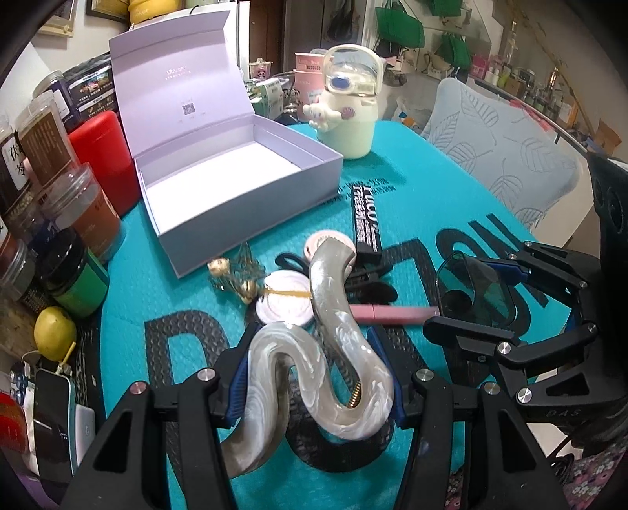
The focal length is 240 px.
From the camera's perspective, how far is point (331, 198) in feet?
0.984

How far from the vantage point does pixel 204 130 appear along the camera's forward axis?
12.42 inches

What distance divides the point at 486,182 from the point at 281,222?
1.571ft

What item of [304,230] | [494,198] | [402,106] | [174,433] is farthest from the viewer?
[402,106]

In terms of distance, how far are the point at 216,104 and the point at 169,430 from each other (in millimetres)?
437

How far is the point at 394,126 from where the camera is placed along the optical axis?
1.638ft

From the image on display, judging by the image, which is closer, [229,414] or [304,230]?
[229,414]

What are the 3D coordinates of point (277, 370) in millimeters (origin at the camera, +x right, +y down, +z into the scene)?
(-14, 42, 89)

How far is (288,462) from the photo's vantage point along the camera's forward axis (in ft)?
0.407

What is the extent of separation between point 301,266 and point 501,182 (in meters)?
0.497

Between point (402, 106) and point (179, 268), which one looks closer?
point (179, 268)

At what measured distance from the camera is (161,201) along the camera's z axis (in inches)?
10.99

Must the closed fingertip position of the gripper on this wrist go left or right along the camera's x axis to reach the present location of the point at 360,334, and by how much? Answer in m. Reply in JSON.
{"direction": "right", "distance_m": 0.020}

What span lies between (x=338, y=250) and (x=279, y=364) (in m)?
0.059

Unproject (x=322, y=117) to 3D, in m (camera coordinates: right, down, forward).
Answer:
(0.014, -0.217, 0.306)

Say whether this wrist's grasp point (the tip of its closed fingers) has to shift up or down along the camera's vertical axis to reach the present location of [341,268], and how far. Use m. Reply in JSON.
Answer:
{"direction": "up", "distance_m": 0.033}

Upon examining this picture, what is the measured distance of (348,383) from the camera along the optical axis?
0.542 ft

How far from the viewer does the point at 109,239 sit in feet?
0.697

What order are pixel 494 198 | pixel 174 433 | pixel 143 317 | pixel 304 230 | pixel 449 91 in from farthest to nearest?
pixel 449 91 → pixel 494 198 → pixel 304 230 → pixel 143 317 → pixel 174 433

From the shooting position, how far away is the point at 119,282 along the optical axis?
0.202 meters

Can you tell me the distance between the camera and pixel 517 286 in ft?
0.756

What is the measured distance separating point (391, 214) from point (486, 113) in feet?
1.521

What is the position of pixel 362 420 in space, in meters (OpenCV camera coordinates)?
(0.017, 0.053, 0.068)

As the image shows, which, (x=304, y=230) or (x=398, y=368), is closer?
(x=398, y=368)

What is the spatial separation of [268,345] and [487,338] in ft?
0.342

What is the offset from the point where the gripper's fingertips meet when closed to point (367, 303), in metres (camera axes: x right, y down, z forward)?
(0.049, -0.001, 0.077)

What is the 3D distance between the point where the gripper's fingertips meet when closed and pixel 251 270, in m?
0.089
